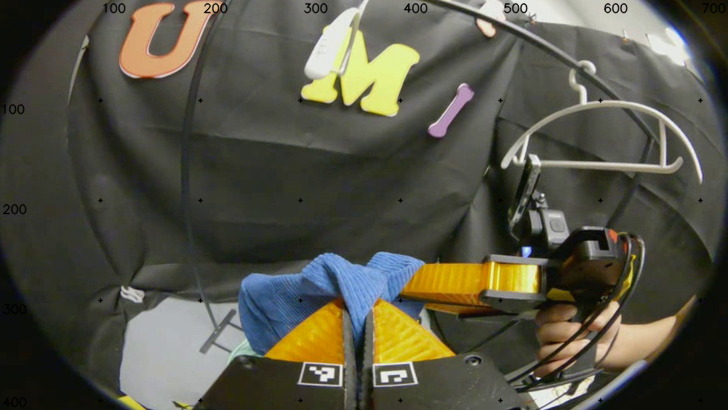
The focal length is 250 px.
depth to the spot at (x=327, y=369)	7 cm
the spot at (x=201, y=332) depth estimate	82 cm
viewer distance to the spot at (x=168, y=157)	51 cm
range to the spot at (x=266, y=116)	58 cm
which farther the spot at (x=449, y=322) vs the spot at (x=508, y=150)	the spot at (x=449, y=322)
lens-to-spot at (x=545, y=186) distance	78 cm
